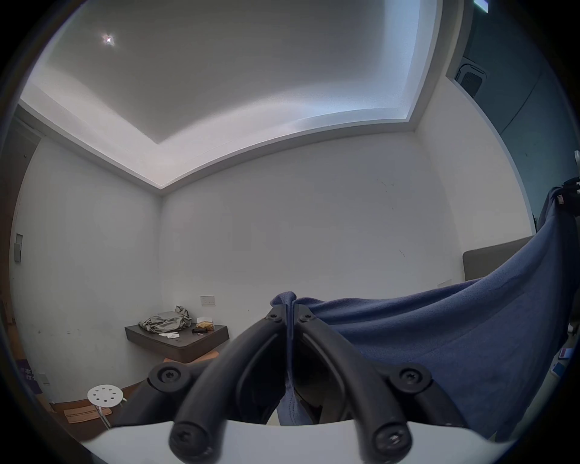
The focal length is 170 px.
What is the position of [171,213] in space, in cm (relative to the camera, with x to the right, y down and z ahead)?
(-147.9, -24.5, 179.7)

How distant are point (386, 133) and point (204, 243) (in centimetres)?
221.4

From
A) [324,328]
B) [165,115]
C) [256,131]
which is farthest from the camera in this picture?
[256,131]

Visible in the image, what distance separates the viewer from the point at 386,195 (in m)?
1.321

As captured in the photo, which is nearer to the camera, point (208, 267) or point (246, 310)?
point (246, 310)

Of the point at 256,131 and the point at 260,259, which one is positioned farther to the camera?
the point at 256,131

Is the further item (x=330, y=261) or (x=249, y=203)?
(x=249, y=203)

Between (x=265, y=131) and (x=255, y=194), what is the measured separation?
72.5 cm

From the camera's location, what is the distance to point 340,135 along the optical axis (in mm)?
1474

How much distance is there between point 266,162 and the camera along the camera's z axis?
162.7 centimetres

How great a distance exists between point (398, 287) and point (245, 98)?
6.904 feet

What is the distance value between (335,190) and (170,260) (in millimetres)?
1938

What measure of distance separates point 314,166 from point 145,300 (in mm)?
2281

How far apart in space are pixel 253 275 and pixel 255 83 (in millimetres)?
1693

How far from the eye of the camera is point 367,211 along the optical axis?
1332mm

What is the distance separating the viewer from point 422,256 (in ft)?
3.792

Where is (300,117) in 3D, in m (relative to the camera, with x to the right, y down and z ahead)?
(0.104, -1.208, 1.538)

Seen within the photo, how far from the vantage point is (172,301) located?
1.570 meters

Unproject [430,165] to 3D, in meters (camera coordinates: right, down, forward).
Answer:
(1.405, -0.672, 1.262)

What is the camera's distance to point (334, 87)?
1212 mm

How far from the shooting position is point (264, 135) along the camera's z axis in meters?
1.620

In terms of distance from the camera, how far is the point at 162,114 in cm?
108.7

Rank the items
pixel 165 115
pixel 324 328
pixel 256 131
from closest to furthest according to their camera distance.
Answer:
1. pixel 324 328
2. pixel 165 115
3. pixel 256 131
